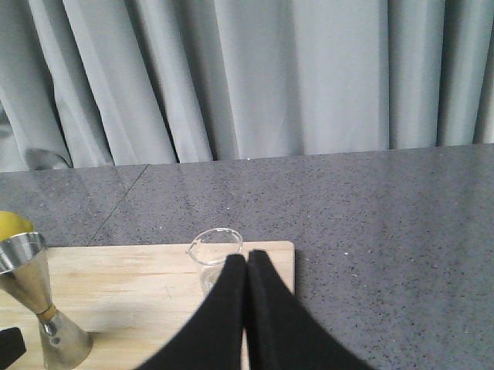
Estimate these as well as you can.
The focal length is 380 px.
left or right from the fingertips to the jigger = Left.
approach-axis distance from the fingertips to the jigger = 13.5 cm.
